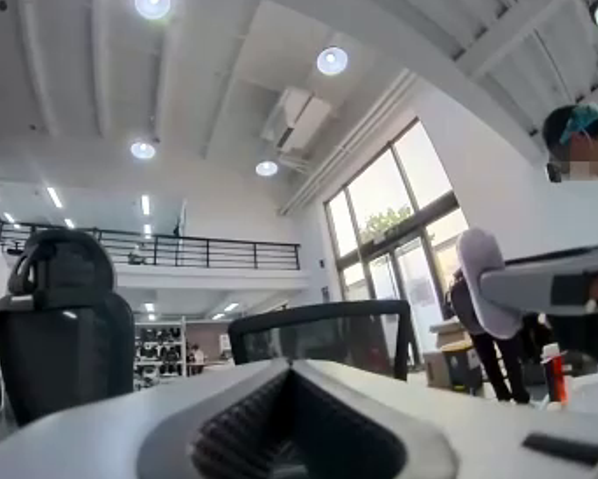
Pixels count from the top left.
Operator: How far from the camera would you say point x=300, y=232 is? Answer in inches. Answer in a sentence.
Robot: In this image, the depth of point x=300, y=232 is roughly 300.7 in.
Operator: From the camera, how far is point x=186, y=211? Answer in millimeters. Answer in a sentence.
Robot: Point x=186, y=211 sits 6158 mm from the camera.
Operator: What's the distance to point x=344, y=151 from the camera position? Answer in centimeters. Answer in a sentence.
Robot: From the lens, point x=344, y=151 is about 562.5 cm away.
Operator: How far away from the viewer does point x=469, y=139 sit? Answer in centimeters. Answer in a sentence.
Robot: The estimated depth of point x=469, y=139 from the camera is 347.2 cm.
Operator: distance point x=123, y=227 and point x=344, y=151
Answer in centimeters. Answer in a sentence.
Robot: The segment joining point x=123, y=227 and point x=344, y=151 has a length of 540.2 cm.
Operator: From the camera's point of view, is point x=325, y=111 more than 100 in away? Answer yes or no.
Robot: Yes
